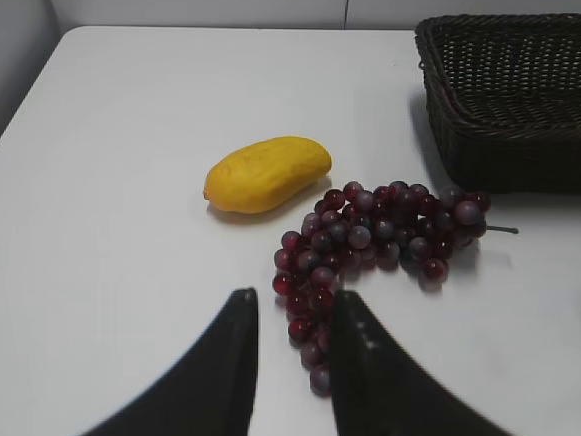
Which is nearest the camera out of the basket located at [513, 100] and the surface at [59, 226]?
surface at [59, 226]
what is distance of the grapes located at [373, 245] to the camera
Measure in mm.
403
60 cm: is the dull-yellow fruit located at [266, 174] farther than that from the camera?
No.
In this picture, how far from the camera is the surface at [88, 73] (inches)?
23.0
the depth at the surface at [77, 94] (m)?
0.554
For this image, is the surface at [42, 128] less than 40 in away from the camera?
Yes.
